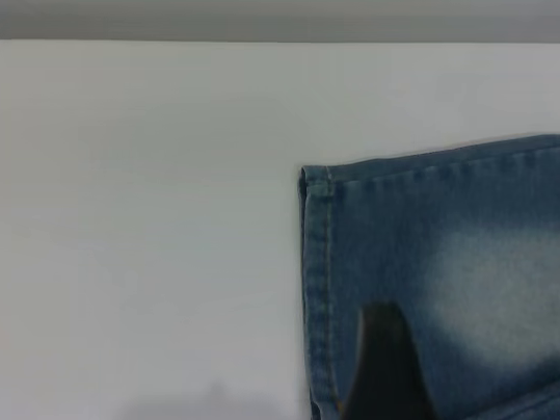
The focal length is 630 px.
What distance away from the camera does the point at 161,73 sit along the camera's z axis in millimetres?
486

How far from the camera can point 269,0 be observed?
52.2 centimetres

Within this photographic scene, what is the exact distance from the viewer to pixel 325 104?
489 millimetres

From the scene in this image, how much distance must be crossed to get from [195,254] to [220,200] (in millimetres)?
44

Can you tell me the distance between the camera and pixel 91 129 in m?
0.46

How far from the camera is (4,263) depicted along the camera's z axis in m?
0.42

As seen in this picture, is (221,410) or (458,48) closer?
(221,410)

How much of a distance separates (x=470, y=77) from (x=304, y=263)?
212 millimetres

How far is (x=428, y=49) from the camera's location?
520 millimetres

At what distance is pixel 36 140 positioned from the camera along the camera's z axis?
1.490 feet

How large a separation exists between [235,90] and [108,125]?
0.10m

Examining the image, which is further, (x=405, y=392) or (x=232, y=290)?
(x=232, y=290)

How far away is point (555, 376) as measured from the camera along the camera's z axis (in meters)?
0.40

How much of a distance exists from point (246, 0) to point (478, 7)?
0.649 feet

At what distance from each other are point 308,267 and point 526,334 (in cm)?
14.9

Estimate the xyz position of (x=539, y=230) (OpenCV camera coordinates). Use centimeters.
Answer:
(18.4, 1.4, 45.2)

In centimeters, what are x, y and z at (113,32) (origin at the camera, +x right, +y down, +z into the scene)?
(-13.9, -14.9, 53.7)

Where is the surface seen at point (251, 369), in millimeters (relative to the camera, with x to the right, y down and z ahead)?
(-18, 102, 407)

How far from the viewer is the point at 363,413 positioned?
8.8 centimetres

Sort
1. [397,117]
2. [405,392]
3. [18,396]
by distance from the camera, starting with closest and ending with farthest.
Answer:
[405,392]
[18,396]
[397,117]

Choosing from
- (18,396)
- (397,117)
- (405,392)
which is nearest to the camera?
(405,392)

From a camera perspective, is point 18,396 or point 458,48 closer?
point 18,396

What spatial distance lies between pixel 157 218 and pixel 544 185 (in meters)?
0.28
